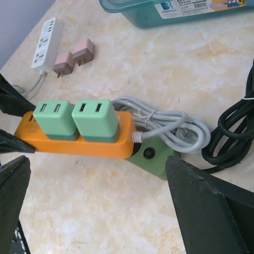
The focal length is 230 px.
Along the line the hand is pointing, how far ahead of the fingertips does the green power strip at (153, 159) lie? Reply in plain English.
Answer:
Along the gripper's pointing direction, the green power strip at (153, 159) lies ahead of the fingertips by 8.7 cm.
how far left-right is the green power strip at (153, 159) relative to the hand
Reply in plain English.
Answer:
Laterally, the green power strip at (153, 159) lies away from the gripper tips by 6.8 cm right.
